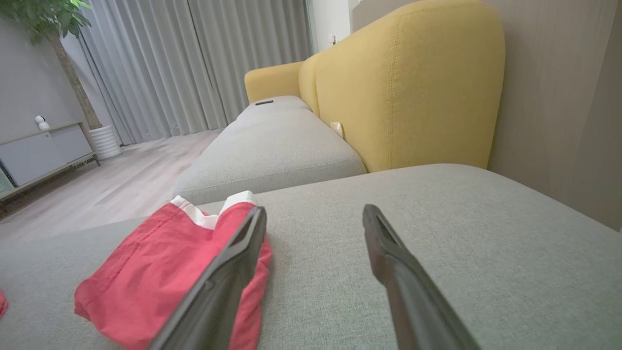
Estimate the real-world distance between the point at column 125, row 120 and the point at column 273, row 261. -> 4.29 m
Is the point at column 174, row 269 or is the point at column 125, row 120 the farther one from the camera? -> The point at column 125, row 120
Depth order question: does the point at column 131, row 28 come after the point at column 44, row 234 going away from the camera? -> Yes
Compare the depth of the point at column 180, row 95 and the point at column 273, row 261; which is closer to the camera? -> The point at column 273, row 261
